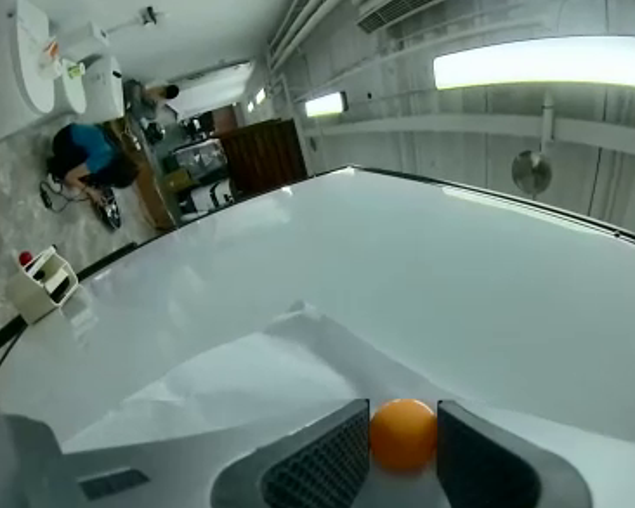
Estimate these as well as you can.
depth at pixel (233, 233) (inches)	17.4
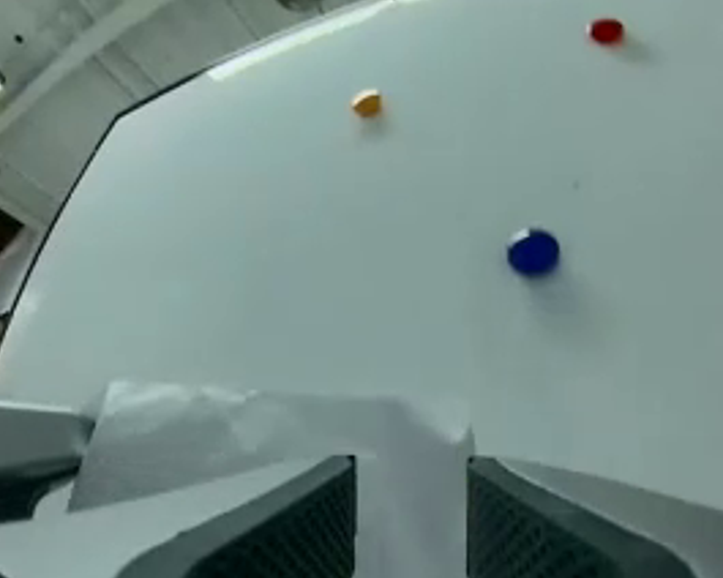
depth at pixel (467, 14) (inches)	14.9
